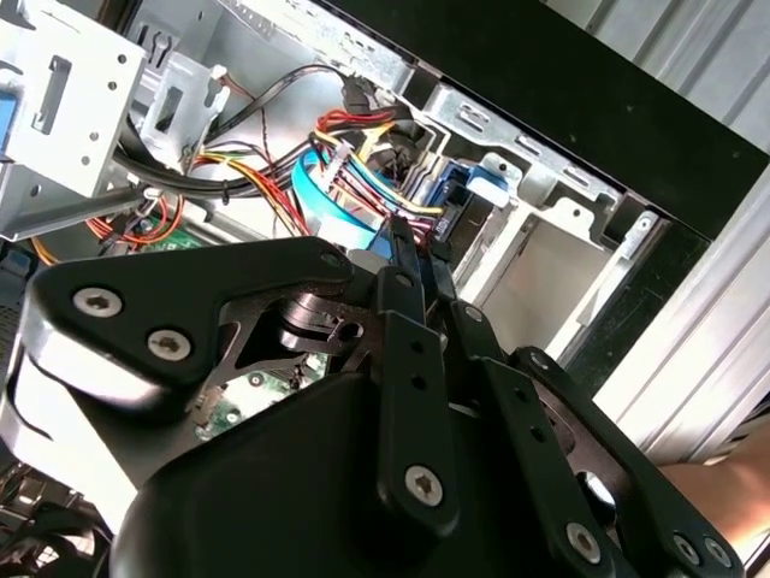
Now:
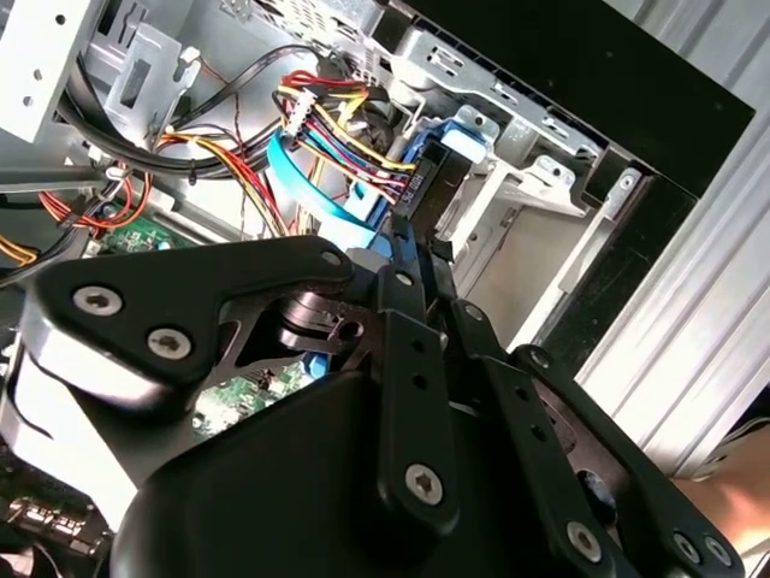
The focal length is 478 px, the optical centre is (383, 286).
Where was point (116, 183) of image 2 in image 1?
[152, 201]
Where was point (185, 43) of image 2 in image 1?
[213, 62]
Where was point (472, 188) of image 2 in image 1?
[495, 223]
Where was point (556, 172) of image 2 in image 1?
[576, 213]
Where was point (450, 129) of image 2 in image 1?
[475, 176]
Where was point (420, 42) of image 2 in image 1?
[448, 100]
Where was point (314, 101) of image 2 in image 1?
[351, 151]
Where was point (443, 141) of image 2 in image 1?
[468, 186]
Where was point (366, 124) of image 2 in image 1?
[390, 145]
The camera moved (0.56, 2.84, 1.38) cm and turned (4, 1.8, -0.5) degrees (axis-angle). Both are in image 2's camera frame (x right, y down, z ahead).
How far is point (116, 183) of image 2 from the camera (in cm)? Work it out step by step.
Same point in image 1: (152, 201)
Lens distortion: small
Without the rotation = (152, 201) rotated by (-4, -1.8, 0.5) degrees = (136, 232)
Disparity in y = 232 - 183 = 49 px
Pixels from centre = 232 - 286 = -54 px
Depth = (focal length * move down - pixels from centre * move ahead) / disparity = (478 * 2.84 - (-54) * 1.38) / 49 = (1357.52 - (-74.52)) / 49 = 1432.04 / 49 = 29.2 cm
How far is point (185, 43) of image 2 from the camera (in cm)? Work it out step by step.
Same point in image 1: (213, 62)
Lens distortion: small
Without the rotation = (213, 62) rotated by (-4, -1.8, 0.5) degrees = (203, 98)
Disparity in y = 98 - 43 = 55 px
Pixels from centre = 98 - 286 = -188 px
Depth = (focal length * move down - pixels from centre * move ahead) / disparity = (478 * 2.84 - (-188) * 1.38) / 55 = (1357.52 - (-259.44)) / 55 = 1616.96 / 55 = 29.4 cm
